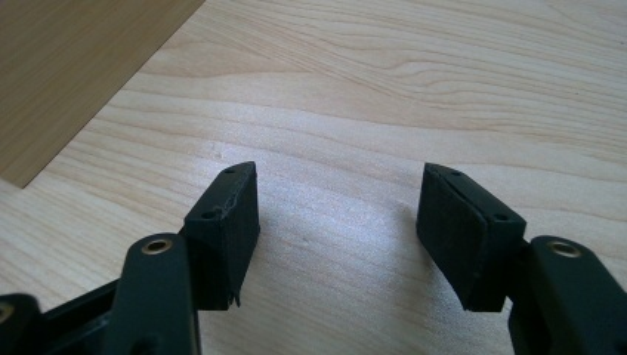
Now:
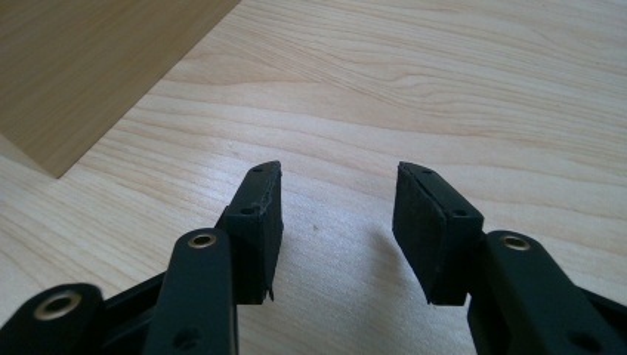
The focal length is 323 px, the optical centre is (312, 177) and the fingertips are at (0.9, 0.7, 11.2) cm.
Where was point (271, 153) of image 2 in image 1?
[257, 154]
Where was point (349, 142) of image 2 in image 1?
[343, 141]
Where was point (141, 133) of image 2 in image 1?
[114, 135]
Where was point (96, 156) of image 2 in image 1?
[65, 161]
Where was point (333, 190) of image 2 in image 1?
[326, 194]
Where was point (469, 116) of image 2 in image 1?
[477, 107]
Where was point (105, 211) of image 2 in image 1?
[74, 225]
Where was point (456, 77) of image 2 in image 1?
[462, 63]
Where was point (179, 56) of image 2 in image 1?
[157, 46]
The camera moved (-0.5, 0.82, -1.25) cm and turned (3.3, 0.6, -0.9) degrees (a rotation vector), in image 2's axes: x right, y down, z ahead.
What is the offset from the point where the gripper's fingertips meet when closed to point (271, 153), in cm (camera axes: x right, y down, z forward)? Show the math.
In image 1: (257, 154)
Lens distortion: small
With the camera's turn undone = (257, 154) rotated by (-3.3, -0.6, 0.9) degrees = (254, 172)
Parallax in y = 172 - 153 = 19 px
Pixels from centre = 172 - 177 = -5 px
Depth = (focal length * move down - pixels from centre * move ahead) / parallax = (323 * 0.82 - (-5) * (-1.25)) / 19 = (264.86 - 6.25) / 19 = 258.61 / 19 = 13.6 cm
Right of the camera = (x - centre x) * depth / focal length = (271 - 312) * 13.6 / 323 = -1.7 cm
Down from the camera = (y - centre y) * depth / focal length = (153 - 177) * 13.6 / 323 = -1.0 cm
From the fingertips = (right, down, depth) - fingertips = (-1.7, -1.0, 13.6) - (0.9, 0.7, 11.2) = (-2.6, -1.7, 2.4) cm
Between the fingers? no
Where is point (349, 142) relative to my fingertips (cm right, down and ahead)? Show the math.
In image 1: (343, 141)
Lens distortion: small
With the camera's turn undone = (343, 141) rotated by (-3.3, -0.6, 0.9) degrees = (340, 160)
Parallax in y = 160 - 142 = 18 px
Pixels from centre = 160 - 177 = -17 px
Depth = (focal length * move down - pixels from centre * move ahead) / parallax = (323 * 0.82 - (-17) * (-1.25)) / 18 = (264.86 - 21.25) / 18 = 243.61 / 18 = 13.5 cm
Right of the camera = (x - centre x) * depth / focal length = (349 - 312) * 13.5 / 323 = 1.5 cm
Down from the camera = (y - centre y) * depth / focal length = (142 - 177) * 13.5 / 323 = -1.5 cm
From the fingertips = (right, down, depth) - fingertips = (1.5, -1.5, 13.5) - (0.9, 0.7, 11.2) = (0.6, -2.2, 2.3) cm
Between the fingers? no
